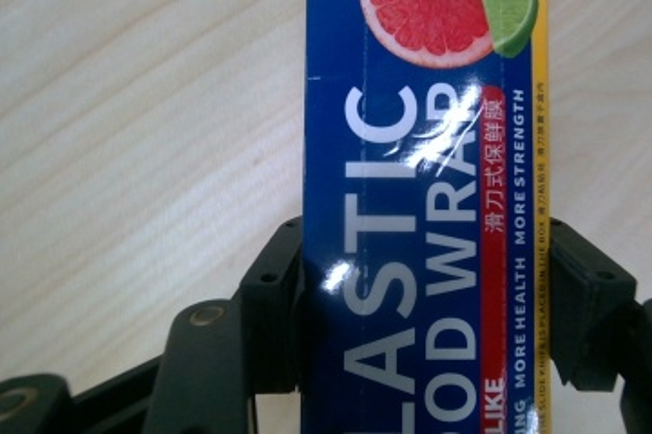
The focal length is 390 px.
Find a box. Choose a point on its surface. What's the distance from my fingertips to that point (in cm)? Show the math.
Where the fingertips would meet: at (415, 243), depth ≈ 11.4 cm
Box: at (426, 210), depth ≈ 8.3 cm
Ahead = object depth − fingertip depth = 8.3 − 11.4 = -3.1 cm
Right of the fingertips ≈ 0.0 cm
Down from the fingertips ≈ -0.9 cm
Straight-line distance = √(ahead² + right² + down²) = √((-3.1)² + 0.0² + (-0.9)²) = 3.2 cm
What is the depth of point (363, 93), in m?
0.09
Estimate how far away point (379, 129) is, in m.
0.09
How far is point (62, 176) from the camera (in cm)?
12.9
